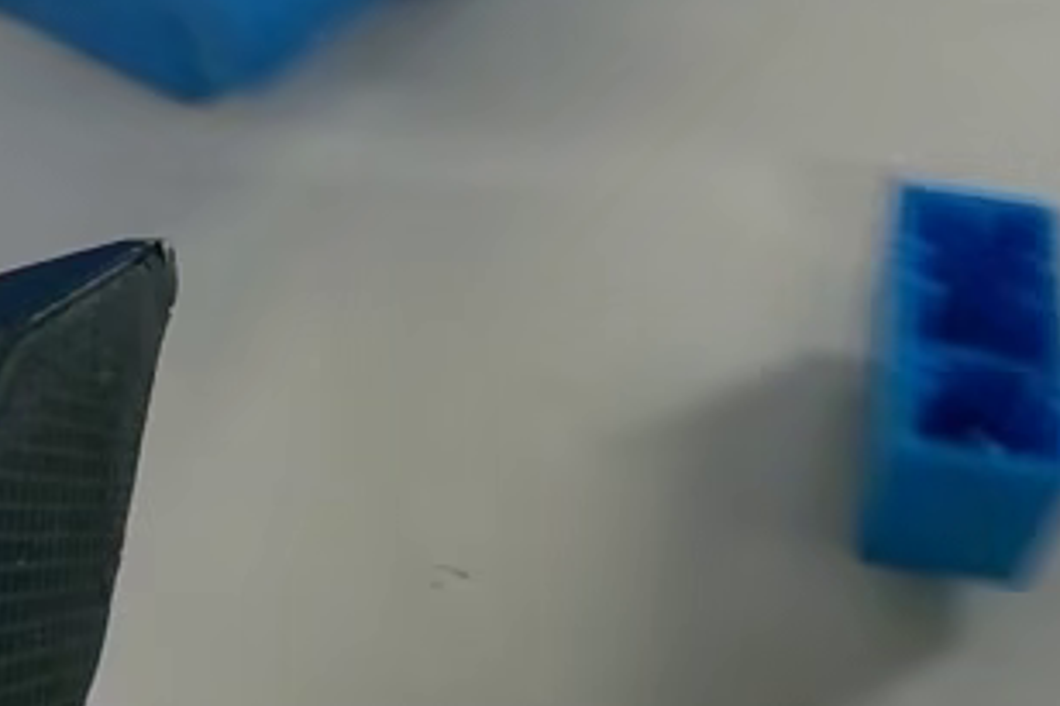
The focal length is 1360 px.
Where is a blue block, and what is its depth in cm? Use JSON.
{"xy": [972, 394], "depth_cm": 12.2}
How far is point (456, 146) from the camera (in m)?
0.176
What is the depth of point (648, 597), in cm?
13.0
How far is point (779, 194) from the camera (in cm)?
16.9
